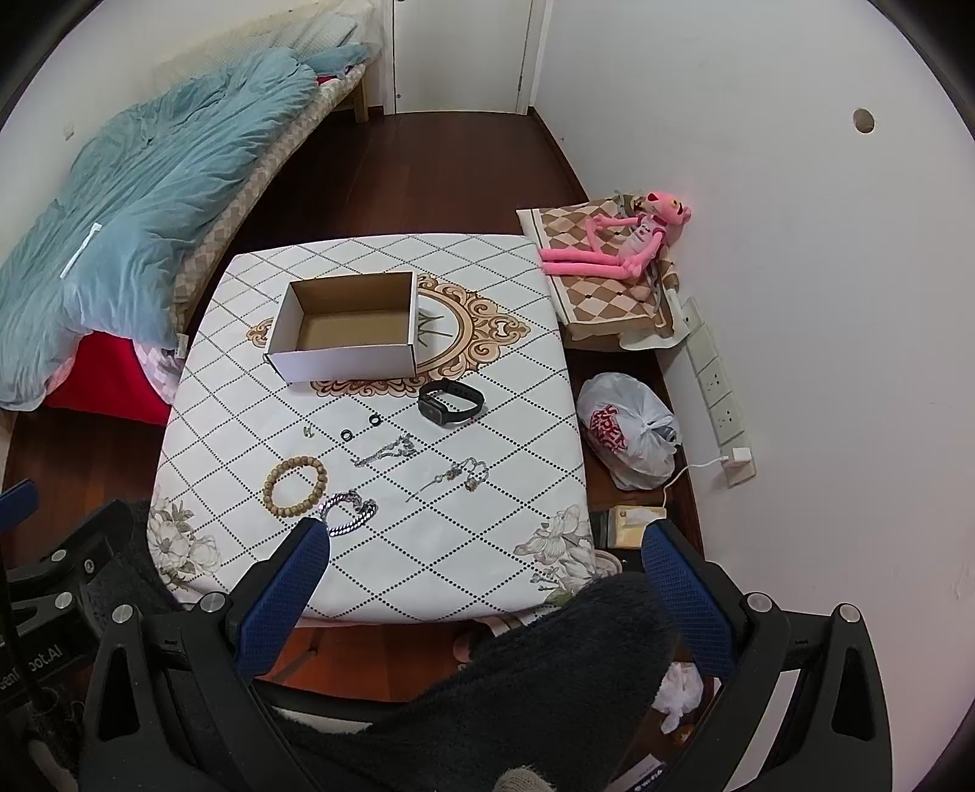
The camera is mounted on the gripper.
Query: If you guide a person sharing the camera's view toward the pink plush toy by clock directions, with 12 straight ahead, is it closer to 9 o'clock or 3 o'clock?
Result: 3 o'clock
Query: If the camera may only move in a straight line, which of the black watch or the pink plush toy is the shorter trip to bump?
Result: the black watch
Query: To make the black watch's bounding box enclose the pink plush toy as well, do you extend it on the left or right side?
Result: right
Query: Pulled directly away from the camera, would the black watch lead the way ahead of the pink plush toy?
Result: no
